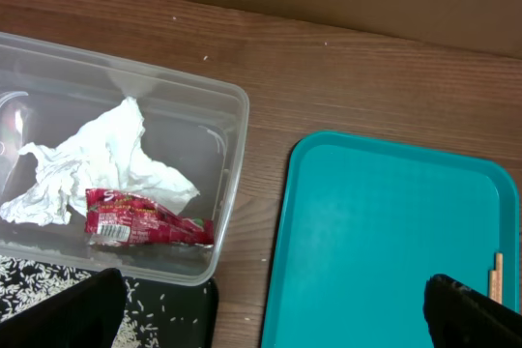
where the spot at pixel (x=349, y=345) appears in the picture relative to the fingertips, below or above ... below
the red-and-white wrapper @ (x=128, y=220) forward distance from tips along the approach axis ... 7.9in
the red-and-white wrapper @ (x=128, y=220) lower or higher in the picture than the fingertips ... higher
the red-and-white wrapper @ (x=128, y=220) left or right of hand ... left
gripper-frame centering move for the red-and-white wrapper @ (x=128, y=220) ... left: 6.1in; down: 4.5in
